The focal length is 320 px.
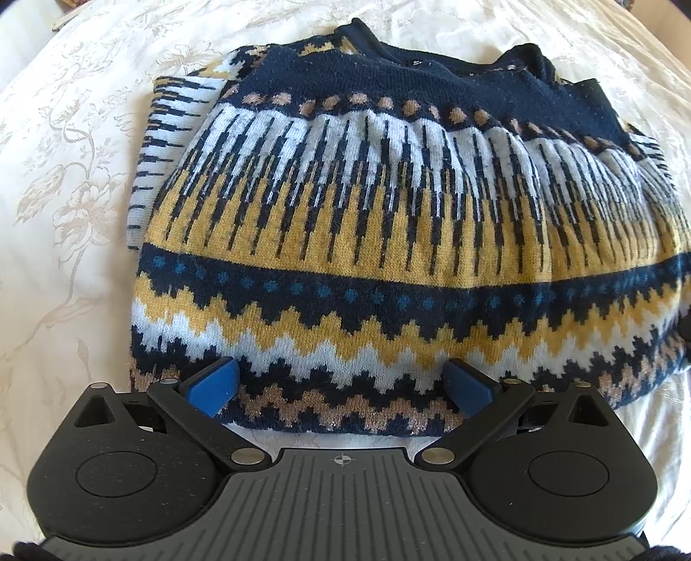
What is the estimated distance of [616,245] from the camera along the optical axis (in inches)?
5.04

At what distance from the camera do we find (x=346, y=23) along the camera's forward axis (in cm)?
21.3

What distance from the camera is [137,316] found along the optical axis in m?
0.128

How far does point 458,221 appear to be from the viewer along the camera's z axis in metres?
0.137

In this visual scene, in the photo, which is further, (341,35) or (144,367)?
(341,35)

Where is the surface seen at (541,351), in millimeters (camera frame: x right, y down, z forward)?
(91, 29, 126)

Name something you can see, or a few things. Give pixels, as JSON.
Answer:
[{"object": "cream embroidered bedspread", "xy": [65, 194]}]

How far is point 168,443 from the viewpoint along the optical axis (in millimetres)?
59

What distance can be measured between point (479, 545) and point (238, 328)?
0.122 meters

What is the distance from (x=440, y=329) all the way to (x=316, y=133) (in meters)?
0.115

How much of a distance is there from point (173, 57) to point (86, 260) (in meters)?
0.198

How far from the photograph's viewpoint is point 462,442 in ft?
0.211

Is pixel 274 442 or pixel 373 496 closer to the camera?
pixel 373 496

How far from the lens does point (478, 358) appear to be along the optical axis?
13.1cm

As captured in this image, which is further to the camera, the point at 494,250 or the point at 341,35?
the point at 341,35

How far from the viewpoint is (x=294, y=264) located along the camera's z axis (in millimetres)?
137

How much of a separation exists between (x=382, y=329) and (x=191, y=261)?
3.62 inches

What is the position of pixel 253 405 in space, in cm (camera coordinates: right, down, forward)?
(-4.0, 5.2, 13.2)
